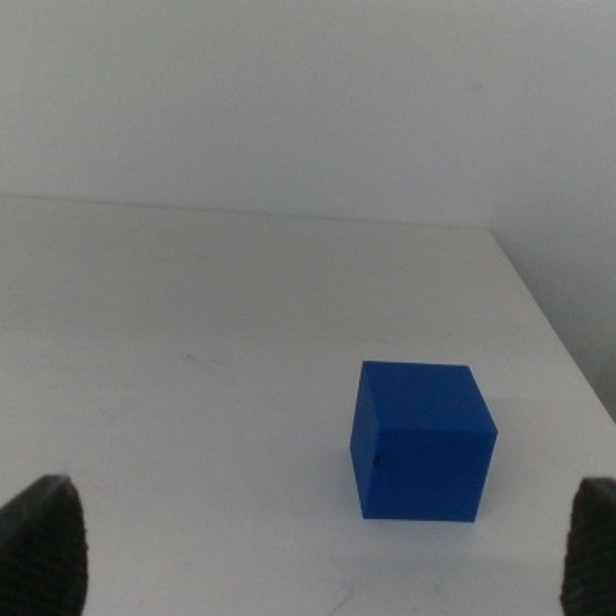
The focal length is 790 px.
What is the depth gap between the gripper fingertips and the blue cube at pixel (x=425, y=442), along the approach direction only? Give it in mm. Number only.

187

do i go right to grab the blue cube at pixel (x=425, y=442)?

yes

